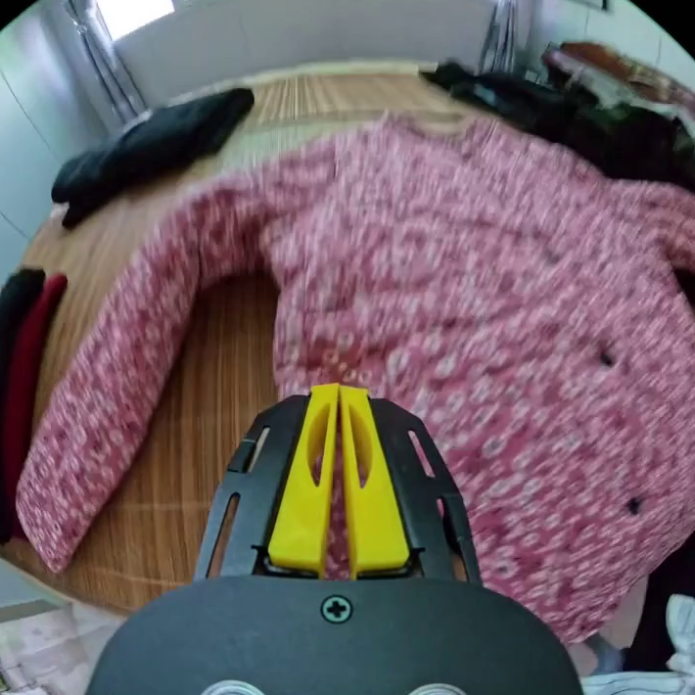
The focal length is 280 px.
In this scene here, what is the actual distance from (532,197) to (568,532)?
380mm

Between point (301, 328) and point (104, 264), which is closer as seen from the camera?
point (301, 328)

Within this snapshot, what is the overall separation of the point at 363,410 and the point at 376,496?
0.039m

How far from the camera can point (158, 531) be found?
163mm

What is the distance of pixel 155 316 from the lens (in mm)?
194

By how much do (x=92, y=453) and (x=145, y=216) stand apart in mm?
407

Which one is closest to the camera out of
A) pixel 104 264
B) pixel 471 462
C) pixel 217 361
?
pixel 471 462

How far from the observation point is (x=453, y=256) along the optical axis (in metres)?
0.231

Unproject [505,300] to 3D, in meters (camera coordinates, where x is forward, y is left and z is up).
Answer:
(0.212, -0.132, 0.044)

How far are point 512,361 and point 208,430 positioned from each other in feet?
0.809

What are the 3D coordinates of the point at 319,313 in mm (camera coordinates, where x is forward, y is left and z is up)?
(186, 19, 23)

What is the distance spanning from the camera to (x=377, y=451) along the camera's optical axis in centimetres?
8.5

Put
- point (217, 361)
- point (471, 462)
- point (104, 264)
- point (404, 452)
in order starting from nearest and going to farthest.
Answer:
point (404, 452) → point (471, 462) → point (217, 361) → point (104, 264)

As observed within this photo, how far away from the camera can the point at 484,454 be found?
0.509ft

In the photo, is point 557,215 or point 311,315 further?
point 557,215

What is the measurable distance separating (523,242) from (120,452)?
17.03 inches

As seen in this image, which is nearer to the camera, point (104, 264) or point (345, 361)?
point (345, 361)

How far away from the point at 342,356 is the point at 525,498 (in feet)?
0.507

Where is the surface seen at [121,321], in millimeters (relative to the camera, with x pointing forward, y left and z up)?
(184, 185, 29)

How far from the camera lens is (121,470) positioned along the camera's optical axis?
174 mm

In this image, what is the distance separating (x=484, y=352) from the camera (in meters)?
0.188

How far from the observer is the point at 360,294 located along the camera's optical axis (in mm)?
199

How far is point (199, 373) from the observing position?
0.761 feet
